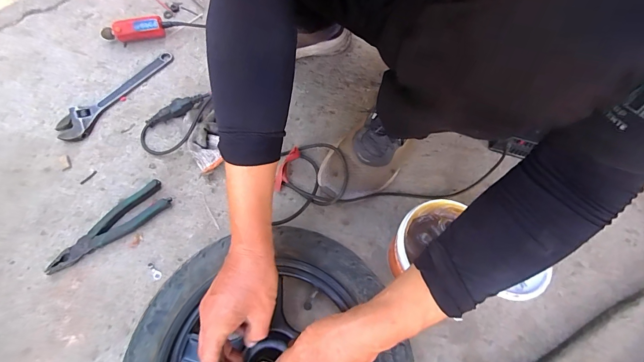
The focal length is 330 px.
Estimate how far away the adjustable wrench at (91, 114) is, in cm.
62.4
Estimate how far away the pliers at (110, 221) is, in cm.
51.0
